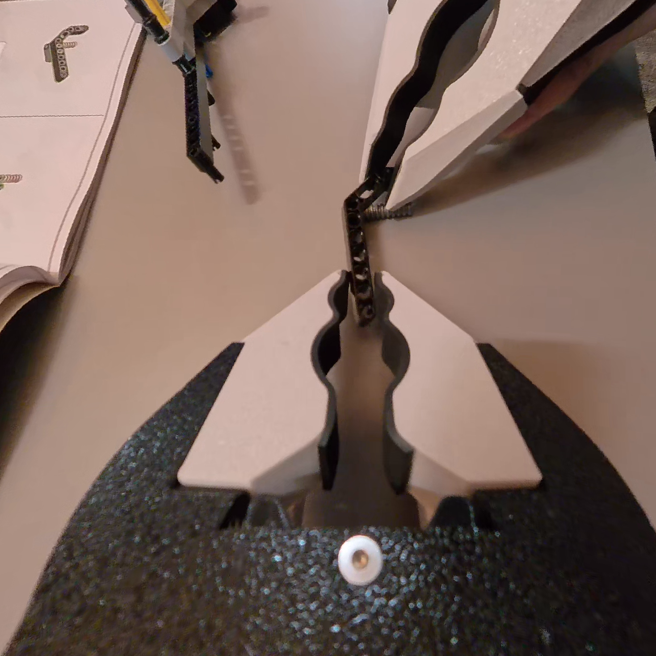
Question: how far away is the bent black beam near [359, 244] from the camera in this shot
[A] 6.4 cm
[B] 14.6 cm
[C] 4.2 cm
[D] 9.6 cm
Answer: B

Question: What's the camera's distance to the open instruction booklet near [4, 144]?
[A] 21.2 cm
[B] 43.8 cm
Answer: A

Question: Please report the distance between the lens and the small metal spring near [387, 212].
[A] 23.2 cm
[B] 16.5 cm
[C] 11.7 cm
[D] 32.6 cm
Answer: B

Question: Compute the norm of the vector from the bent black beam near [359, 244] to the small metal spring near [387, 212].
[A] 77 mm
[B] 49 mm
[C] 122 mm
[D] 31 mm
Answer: D

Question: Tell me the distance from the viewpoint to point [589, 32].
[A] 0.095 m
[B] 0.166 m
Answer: A

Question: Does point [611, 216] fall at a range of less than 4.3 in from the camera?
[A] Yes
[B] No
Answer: B

